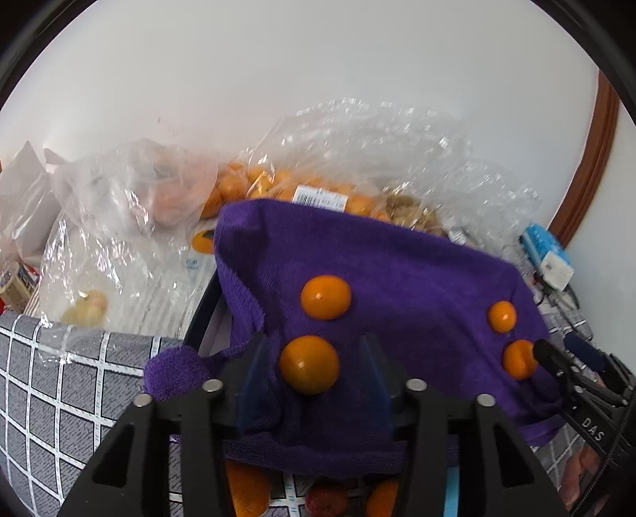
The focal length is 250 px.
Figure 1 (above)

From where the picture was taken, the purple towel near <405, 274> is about 9.1 inches away.
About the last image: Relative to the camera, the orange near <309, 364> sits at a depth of 5.0 inches.
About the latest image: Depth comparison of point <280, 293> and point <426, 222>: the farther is point <426, 222>.
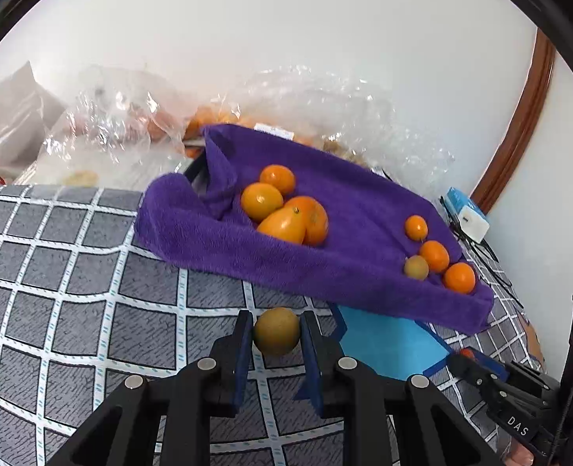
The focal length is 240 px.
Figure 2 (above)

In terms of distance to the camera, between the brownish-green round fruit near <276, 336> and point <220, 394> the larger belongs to the brownish-green round fruit near <276, 336>.
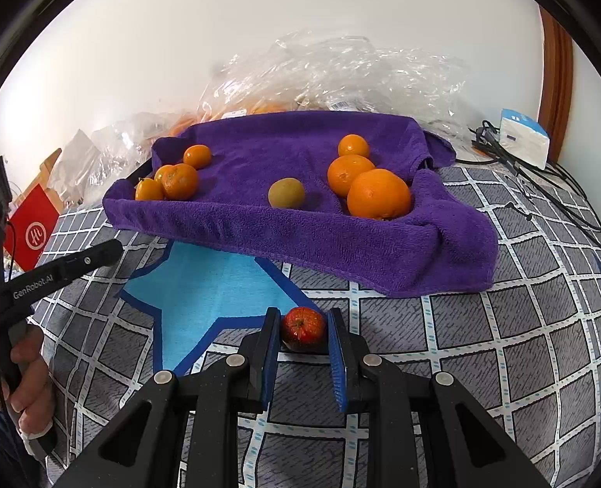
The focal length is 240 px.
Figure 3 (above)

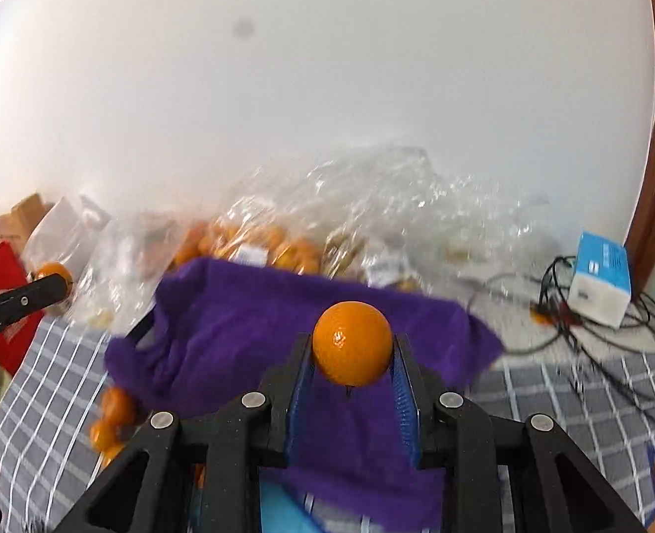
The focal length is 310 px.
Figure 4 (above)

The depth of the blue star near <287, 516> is 6.6 inches.
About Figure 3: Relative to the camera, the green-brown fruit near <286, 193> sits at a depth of 6.7 inches.
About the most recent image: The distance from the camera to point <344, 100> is 14.7 inches.
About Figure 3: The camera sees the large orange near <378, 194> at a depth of 5.4 inches.
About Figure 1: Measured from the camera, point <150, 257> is 6.6 inches away.
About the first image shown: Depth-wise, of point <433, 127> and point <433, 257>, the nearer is point <433, 257>.
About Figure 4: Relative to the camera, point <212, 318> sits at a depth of 13.4 inches.
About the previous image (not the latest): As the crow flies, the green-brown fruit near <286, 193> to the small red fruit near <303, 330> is 4.0 inches.
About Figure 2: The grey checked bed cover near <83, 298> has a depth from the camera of 4.0 inches.
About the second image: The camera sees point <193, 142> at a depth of 11.7 inches.
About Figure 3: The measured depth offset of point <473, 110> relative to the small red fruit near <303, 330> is 8.7 inches.
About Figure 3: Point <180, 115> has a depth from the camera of 14.3 inches.
